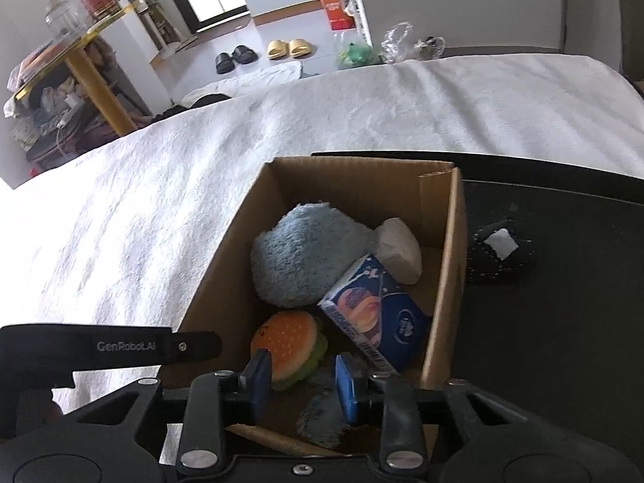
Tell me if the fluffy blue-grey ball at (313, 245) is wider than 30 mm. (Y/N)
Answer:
Y
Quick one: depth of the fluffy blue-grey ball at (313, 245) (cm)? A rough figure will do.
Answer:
23 cm
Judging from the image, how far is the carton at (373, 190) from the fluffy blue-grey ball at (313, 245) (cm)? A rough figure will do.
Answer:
7 cm
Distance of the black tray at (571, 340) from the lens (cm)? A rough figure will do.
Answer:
21 cm
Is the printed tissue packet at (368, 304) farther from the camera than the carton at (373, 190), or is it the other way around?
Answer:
the carton
